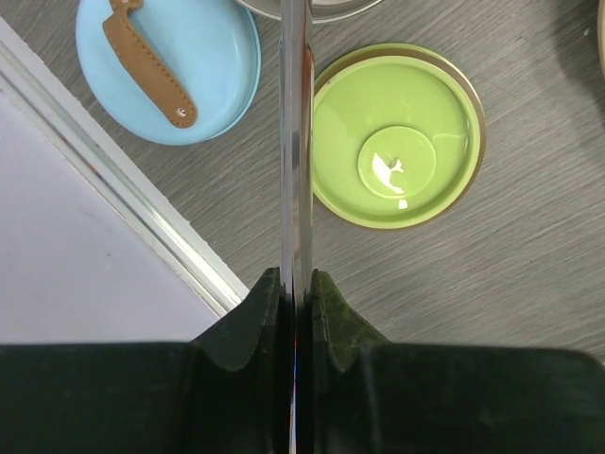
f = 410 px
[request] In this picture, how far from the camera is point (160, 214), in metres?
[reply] About 0.33 m.
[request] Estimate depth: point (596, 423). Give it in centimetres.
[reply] About 3 cm.
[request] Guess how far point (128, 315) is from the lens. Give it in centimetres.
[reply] About 33 cm.
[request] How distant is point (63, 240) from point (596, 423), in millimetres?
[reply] About 354 mm.
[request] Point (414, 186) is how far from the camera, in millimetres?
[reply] About 253 mm.
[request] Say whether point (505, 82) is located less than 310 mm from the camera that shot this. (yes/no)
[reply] Yes.
